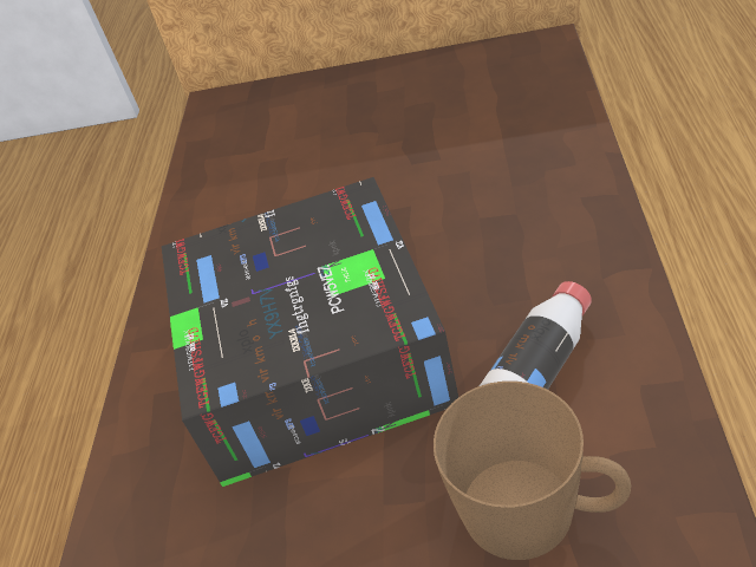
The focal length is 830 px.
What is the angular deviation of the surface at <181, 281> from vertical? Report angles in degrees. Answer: 90°.
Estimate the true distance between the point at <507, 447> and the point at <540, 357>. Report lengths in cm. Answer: 7.5 centimetres.
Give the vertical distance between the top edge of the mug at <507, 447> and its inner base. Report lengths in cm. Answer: 8.5 centimetres.
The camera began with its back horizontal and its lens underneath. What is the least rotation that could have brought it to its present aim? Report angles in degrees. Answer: 46°.
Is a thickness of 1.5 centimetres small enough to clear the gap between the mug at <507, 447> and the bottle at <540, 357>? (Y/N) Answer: Y.
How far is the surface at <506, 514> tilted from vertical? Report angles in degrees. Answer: 3°.
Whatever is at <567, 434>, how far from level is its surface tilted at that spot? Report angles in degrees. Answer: 85°.
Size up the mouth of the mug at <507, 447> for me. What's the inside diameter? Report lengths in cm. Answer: 9.4 centimetres.
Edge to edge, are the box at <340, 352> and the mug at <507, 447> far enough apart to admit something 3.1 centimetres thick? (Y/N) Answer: Y.
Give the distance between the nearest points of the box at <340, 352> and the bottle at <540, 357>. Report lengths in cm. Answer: 1.7 centimetres.
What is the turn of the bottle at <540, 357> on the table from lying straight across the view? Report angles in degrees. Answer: 55°.
